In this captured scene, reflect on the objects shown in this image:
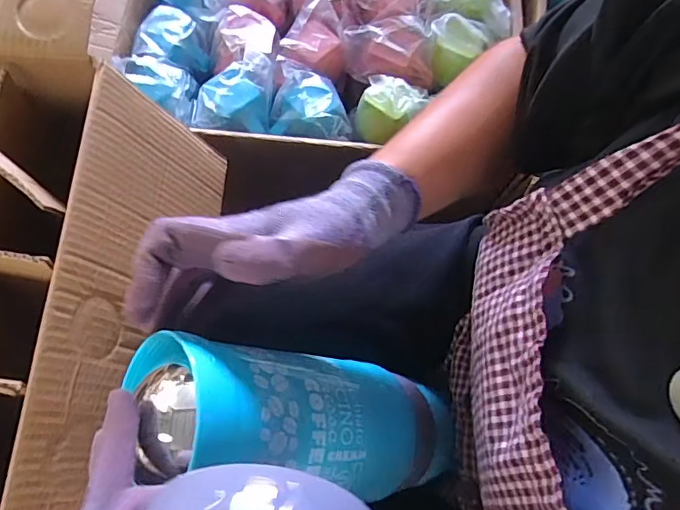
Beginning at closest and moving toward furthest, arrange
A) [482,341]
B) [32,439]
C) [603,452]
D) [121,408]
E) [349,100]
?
[603,452]
[121,408]
[482,341]
[32,439]
[349,100]

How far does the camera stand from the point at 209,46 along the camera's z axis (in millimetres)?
747

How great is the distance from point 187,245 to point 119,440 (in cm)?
11.0

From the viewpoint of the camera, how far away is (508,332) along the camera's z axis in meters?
0.275

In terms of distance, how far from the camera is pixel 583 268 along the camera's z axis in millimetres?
258

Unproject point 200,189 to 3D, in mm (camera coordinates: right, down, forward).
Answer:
(-163, -75, 565)

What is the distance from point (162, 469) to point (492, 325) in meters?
0.199

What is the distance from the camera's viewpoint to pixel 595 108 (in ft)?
0.956

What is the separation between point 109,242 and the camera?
0.430 metres

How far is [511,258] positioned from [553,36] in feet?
0.550

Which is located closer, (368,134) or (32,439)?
(32,439)

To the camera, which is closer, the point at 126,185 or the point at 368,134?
the point at 126,185

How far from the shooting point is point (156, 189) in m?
0.498

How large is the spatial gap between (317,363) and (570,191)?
0.623 feet

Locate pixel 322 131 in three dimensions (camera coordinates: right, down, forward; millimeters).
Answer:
(-27, -171, 691)

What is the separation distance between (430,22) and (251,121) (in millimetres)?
315

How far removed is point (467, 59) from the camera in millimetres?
751

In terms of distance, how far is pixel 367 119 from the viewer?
700 mm

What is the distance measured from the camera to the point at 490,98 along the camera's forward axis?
0.368 meters

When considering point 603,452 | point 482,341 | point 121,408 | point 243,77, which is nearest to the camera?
point 603,452

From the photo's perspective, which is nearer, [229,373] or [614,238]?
[614,238]

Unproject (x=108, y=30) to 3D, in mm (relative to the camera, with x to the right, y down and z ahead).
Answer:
(-337, -327, 692)
